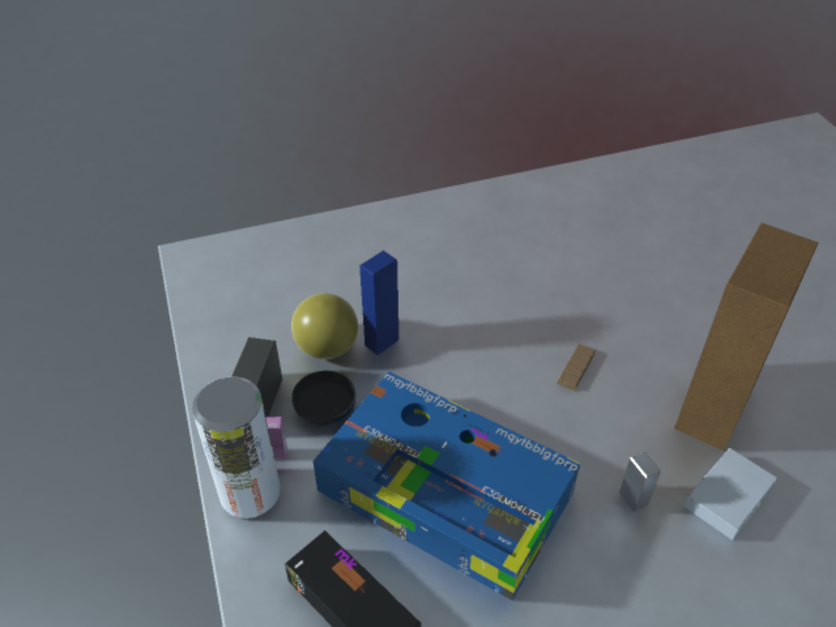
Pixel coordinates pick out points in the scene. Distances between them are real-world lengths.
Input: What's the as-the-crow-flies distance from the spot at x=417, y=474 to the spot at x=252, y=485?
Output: 137 mm
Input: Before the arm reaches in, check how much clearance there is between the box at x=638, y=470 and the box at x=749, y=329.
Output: 80 mm
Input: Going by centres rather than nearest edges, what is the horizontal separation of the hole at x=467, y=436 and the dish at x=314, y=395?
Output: 150 mm
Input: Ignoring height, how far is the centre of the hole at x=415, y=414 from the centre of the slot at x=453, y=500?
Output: 92 mm
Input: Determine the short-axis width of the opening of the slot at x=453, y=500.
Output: 38 mm
